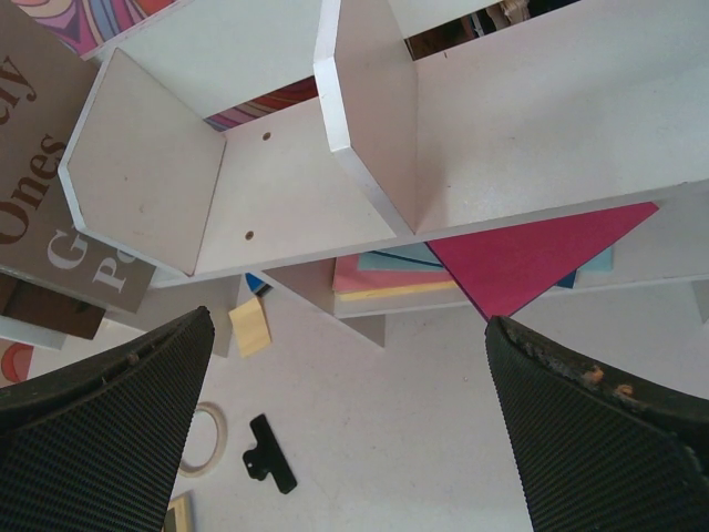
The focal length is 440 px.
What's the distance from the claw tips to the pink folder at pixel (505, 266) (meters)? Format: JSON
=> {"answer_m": 0.238}
